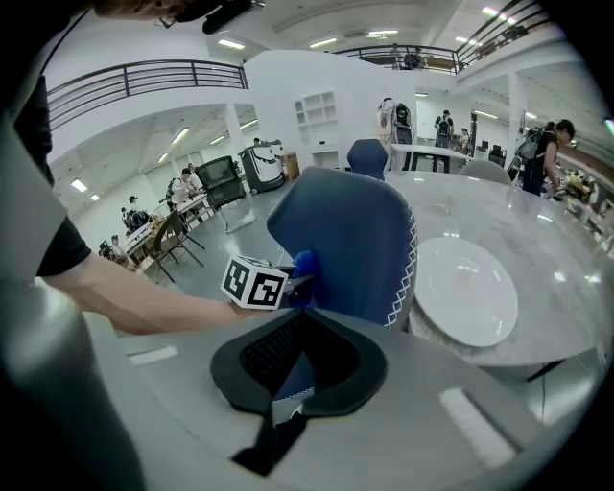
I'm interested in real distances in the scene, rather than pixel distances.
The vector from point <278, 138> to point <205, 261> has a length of 3.3m.
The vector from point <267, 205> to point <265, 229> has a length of 0.8m.
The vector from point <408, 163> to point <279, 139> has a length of 3.1m.
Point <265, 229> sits 1.7m from the camera.
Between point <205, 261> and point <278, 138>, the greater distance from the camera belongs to point <278, 138>.
